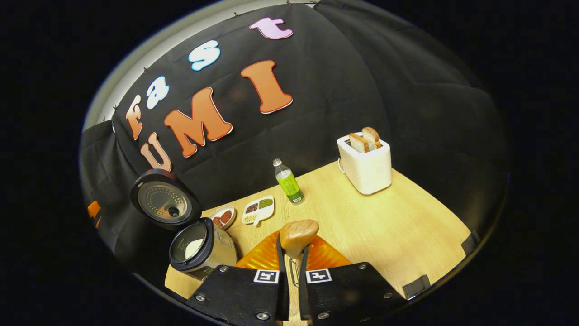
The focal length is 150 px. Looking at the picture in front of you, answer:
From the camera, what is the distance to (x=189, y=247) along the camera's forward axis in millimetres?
342

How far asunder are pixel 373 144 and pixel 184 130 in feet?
2.841

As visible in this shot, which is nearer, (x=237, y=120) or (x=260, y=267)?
(x=260, y=267)

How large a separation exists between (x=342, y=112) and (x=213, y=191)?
0.909 m

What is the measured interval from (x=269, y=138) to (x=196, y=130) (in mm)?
401

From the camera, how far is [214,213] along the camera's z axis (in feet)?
2.309

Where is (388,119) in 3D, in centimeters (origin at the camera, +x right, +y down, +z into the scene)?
(54.5, -29.6, 63.3)

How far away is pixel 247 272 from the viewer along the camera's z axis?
0.060 meters

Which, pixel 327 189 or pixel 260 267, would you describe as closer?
pixel 260 267

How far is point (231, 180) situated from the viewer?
786 millimetres

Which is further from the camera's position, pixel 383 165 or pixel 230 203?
pixel 230 203

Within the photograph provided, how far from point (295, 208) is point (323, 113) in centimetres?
51.5

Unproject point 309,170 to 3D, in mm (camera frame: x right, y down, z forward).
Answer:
(105, 25, 803)

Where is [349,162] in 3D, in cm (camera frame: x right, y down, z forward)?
(19.2, -1.6, 44.7)

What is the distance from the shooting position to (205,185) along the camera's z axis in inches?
30.80

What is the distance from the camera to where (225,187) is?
803 mm

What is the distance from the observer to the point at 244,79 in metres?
0.548

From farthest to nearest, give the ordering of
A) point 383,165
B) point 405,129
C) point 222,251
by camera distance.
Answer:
point 405,129 → point 383,165 → point 222,251

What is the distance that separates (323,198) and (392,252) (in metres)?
0.344

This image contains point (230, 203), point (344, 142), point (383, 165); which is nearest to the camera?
point (383, 165)

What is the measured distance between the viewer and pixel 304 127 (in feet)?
2.264

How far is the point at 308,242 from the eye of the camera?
0.105m

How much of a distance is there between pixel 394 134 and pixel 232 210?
994mm
